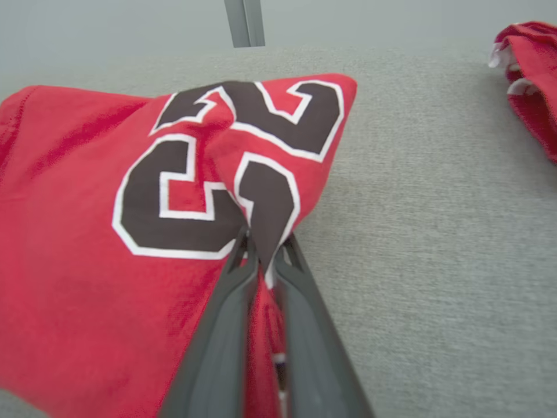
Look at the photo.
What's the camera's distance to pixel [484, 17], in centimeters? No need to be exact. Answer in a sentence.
Along the camera's viewing axis, pixel [484, 17] is 53 centimeters out.

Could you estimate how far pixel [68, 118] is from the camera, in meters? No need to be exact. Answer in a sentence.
Pixel [68, 118] has a depth from the camera of 0.15 meters.

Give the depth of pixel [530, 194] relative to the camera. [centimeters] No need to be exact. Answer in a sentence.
The z-distance from the camera to pixel [530, 194] is 17 centimeters.

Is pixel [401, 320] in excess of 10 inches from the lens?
No.

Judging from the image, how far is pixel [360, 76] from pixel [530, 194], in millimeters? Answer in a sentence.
Pixel [360, 76] and pixel [530, 194] are 161 millimeters apart.

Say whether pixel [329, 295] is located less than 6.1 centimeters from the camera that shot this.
No.

